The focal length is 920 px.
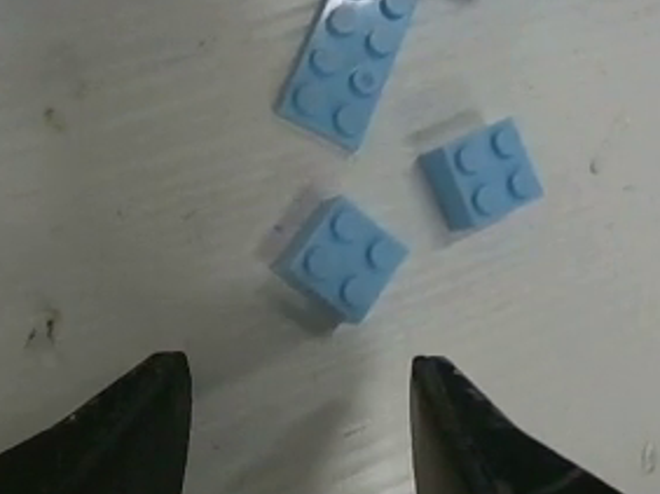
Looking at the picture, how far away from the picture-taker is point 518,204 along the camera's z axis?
0.549 ft

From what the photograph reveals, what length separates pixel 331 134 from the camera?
0.538 ft

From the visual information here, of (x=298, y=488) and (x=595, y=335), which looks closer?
(x=298, y=488)

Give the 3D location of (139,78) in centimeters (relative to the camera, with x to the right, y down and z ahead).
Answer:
(-3.2, -2.8, 15.6)

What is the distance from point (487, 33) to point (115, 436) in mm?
111

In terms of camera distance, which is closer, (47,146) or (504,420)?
(504,420)

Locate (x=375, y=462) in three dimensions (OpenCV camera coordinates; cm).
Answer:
(0.8, 3.9, 16.5)

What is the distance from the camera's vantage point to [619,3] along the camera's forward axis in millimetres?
188

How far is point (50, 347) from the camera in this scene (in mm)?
148

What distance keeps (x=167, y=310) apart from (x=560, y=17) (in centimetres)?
9.7

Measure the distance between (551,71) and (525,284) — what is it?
0.140ft

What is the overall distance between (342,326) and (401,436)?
23 mm

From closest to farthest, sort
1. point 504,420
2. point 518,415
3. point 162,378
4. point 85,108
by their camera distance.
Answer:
point 504,420 < point 162,378 < point 85,108 < point 518,415

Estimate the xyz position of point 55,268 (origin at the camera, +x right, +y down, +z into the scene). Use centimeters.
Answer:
(-4.5, 0.4, 14.9)

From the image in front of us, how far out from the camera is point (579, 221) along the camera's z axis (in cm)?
18.2

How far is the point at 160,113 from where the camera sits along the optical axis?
0.16 m

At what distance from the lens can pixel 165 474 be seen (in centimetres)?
12.8

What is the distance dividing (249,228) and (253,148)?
0.046 ft

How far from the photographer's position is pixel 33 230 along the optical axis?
149 mm

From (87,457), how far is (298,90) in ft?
0.27

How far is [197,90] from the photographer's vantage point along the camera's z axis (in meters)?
0.16

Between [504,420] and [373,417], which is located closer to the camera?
[504,420]

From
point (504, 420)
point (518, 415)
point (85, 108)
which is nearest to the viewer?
point (504, 420)
